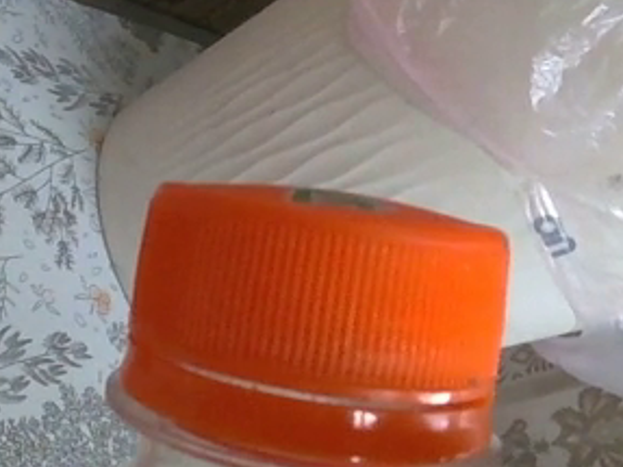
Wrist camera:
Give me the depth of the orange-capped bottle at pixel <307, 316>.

7.2 cm

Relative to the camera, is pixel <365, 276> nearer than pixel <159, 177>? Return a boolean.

true

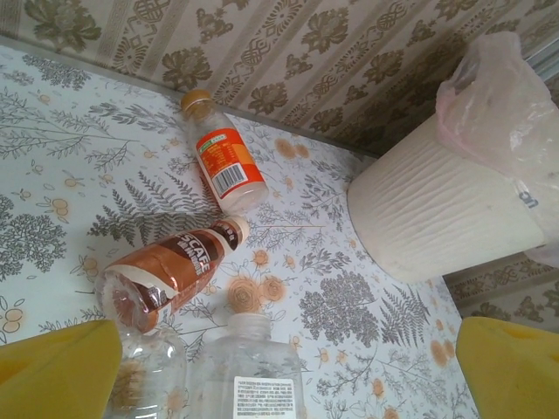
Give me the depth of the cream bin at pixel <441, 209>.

45.3 cm

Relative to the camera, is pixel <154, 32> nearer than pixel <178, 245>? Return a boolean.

false

